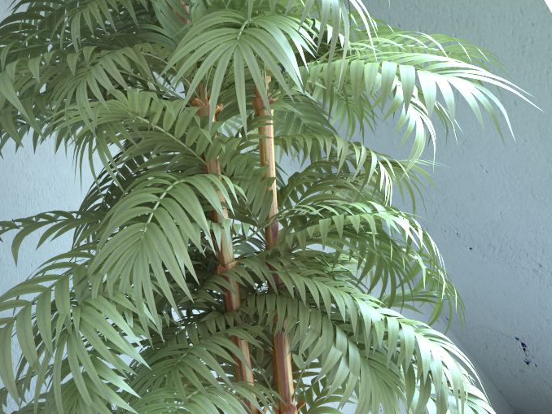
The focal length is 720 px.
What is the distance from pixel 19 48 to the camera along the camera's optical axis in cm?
111

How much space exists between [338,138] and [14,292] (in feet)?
1.91

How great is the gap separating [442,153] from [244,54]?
4.94 ft

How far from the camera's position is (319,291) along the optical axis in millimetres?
1100

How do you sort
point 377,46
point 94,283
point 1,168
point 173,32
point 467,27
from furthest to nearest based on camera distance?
point 1,168 > point 467,27 > point 377,46 > point 173,32 > point 94,283

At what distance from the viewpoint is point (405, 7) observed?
1855 mm

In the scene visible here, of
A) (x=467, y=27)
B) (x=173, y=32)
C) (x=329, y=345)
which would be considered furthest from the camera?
(x=467, y=27)

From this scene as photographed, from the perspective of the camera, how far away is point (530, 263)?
2301 millimetres

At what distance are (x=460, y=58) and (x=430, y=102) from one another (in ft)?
1.95

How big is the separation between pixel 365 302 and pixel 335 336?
95 mm

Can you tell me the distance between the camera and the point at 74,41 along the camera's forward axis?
1.02m

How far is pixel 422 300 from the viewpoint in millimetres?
1276

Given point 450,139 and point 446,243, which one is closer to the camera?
point 450,139

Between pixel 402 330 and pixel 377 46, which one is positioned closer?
pixel 402 330

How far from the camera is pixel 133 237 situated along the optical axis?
90cm

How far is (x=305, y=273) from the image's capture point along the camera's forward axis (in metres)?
1.08

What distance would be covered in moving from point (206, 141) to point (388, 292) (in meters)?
1.83

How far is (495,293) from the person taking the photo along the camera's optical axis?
2.54m

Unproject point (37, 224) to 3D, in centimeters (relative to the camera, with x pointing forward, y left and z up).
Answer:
(103, 34, -3)

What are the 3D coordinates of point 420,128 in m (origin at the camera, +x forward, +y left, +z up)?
(0.96, -0.19, 0.10)

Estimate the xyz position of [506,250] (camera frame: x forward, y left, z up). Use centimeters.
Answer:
(233, -74, -14)

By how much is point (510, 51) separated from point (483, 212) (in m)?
0.65

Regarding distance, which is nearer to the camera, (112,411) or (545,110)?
(112,411)
